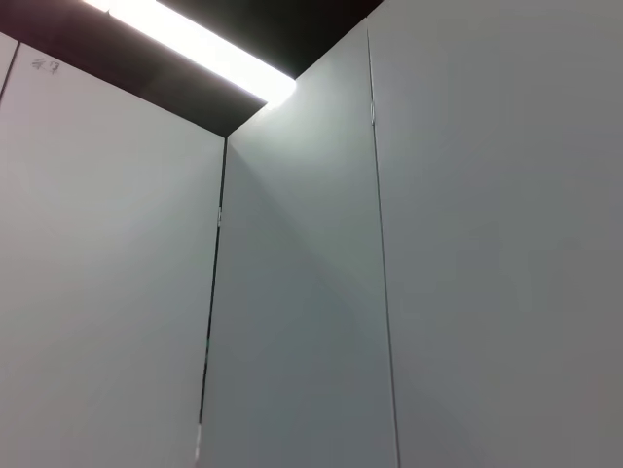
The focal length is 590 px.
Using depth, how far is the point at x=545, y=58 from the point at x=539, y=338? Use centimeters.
28.5
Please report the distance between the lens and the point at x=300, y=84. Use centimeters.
100.3
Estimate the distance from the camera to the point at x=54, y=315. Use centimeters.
83.6
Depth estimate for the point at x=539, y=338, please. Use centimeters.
51.6
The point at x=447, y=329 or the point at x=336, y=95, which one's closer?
point at x=447, y=329
